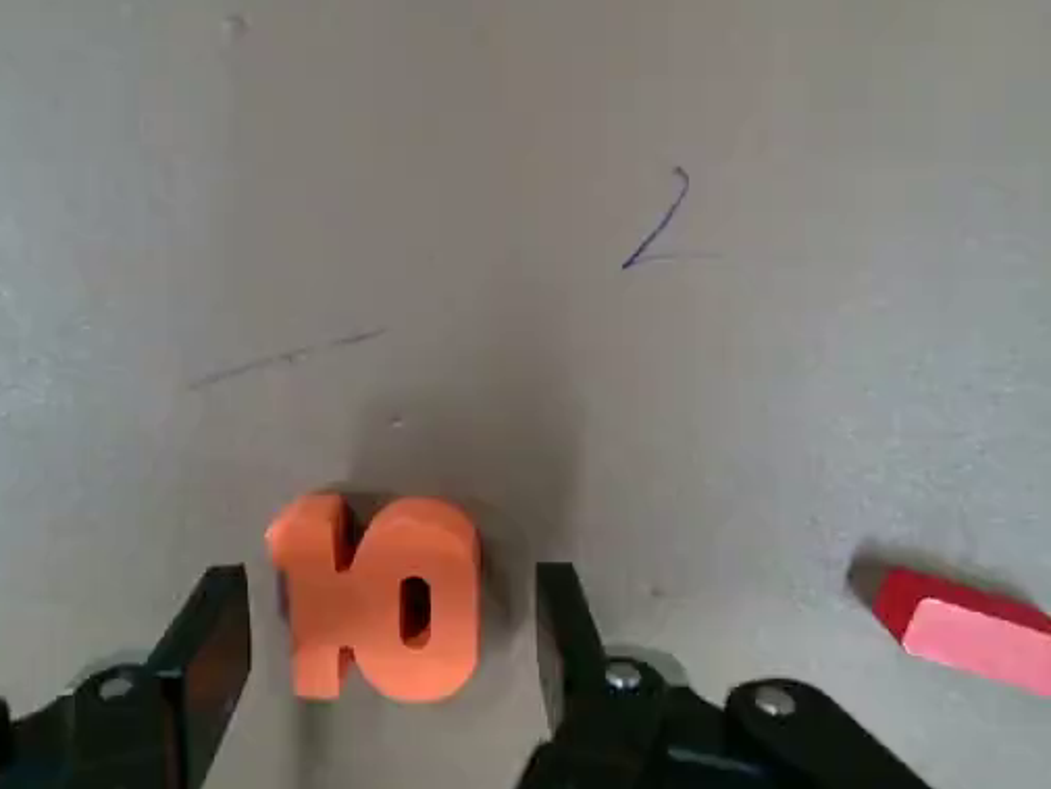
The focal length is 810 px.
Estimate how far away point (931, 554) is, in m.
0.15
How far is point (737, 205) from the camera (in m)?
0.14
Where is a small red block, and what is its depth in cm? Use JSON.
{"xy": [945, 623], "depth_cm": 14.3}
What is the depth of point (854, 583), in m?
0.15
